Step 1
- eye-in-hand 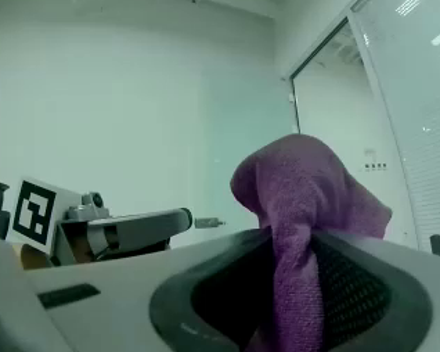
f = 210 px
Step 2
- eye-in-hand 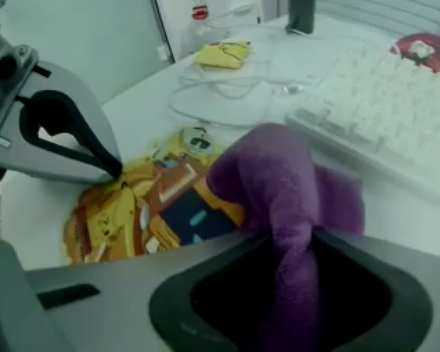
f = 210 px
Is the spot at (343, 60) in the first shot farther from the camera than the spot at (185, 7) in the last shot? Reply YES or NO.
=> YES
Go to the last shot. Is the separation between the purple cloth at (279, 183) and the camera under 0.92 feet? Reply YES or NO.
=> YES
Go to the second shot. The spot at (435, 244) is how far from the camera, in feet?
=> around 0.3 feet
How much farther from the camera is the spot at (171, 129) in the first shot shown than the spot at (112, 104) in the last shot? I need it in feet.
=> 4.8 feet
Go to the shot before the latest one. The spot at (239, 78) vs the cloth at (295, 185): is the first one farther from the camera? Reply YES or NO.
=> YES
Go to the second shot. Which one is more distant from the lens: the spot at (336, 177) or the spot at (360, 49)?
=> the spot at (360, 49)
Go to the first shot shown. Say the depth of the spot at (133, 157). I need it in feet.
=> around 5.5 feet
